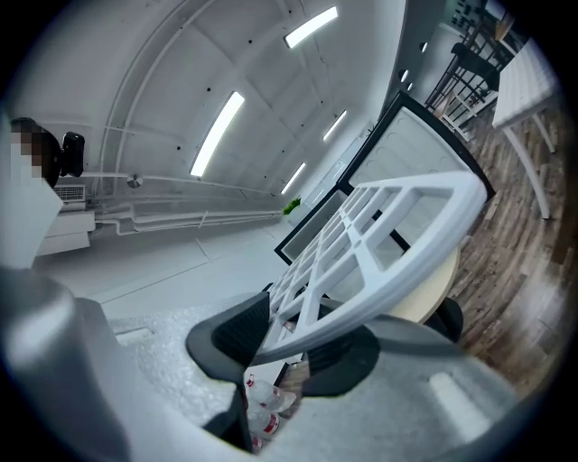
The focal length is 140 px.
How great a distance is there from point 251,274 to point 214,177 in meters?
2.318

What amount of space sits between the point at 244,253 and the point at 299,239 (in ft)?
8.727

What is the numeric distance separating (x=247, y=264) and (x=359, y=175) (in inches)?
108.76

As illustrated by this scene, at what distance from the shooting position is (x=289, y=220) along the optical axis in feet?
17.929

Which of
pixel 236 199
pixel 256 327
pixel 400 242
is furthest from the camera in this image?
pixel 236 199

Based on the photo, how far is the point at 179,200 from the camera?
2.138 meters

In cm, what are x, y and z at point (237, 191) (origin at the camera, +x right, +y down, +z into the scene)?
(-143.6, -105.8, 370.3)

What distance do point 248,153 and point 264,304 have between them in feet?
11.883

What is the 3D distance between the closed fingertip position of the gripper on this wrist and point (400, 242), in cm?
59.7

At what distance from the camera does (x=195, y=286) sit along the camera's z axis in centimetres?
177.2

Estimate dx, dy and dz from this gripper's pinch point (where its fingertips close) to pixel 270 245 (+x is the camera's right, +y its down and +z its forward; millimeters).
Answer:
(-491, 441, 3707)

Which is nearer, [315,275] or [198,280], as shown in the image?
[315,275]

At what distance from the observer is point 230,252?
2.746 m

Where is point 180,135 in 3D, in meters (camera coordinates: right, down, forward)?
(-1.721, -1.484, 1.573)

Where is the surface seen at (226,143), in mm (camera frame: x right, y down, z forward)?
(-1257, -1745, 2363)

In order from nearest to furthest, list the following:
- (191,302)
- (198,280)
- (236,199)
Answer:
(191,302)
(198,280)
(236,199)

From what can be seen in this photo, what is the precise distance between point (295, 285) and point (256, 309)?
0.040 metres

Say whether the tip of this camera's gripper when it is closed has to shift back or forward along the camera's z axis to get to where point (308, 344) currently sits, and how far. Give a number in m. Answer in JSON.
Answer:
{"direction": "back", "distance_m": 0.053}

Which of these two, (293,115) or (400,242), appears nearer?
(400,242)

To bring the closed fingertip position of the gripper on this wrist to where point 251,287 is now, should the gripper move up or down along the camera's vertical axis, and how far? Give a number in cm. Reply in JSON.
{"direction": "down", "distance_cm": 106.2}

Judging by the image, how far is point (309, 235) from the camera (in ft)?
1.910

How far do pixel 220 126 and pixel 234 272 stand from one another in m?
2.357

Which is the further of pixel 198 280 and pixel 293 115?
pixel 293 115

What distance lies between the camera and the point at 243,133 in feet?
8.150

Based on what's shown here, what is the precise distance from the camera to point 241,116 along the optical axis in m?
2.129

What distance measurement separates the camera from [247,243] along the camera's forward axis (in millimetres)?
3303

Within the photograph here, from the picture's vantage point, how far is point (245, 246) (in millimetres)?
3155
